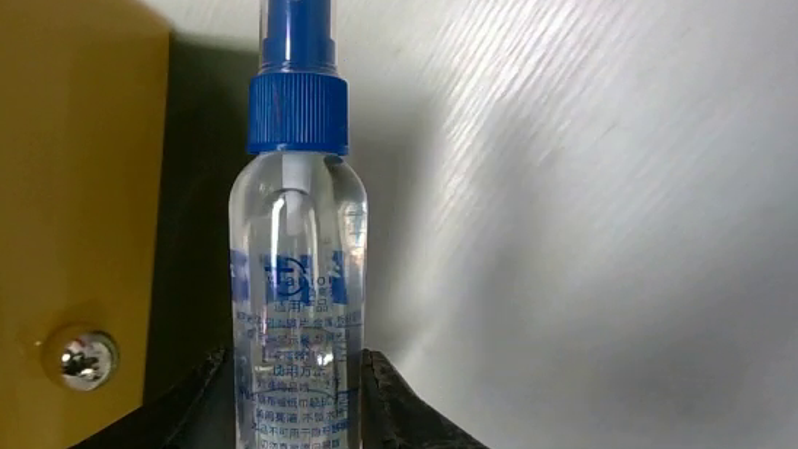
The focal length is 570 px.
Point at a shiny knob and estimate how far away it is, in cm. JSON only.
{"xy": [88, 356], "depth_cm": 18.1}
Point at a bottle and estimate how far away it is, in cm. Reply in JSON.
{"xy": [297, 206], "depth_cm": 12.2}
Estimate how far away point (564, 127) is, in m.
0.232
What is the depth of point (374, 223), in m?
0.275
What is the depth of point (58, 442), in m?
0.195
